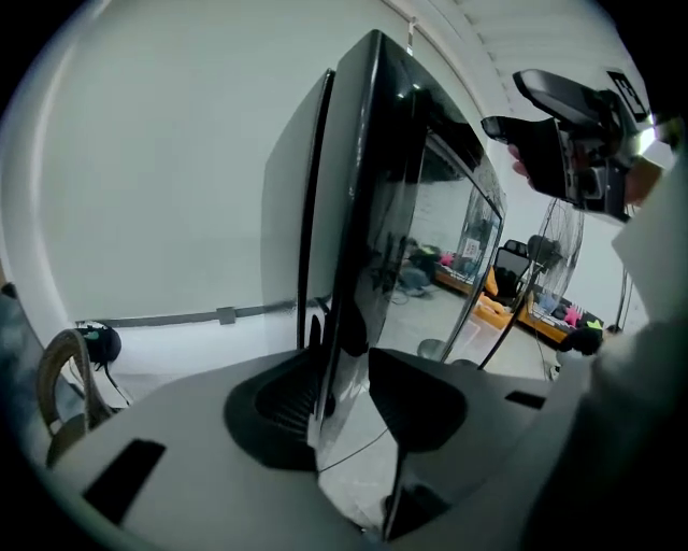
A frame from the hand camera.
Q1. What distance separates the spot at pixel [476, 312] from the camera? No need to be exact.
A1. 128 centimetres.

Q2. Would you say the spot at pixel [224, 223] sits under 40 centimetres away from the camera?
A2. No.

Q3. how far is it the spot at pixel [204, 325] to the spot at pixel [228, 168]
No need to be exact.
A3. 67 centimetres.

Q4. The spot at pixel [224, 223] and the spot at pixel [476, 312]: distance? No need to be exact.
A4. 196 centimetres.

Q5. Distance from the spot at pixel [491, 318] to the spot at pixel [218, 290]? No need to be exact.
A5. 206 centimetres.

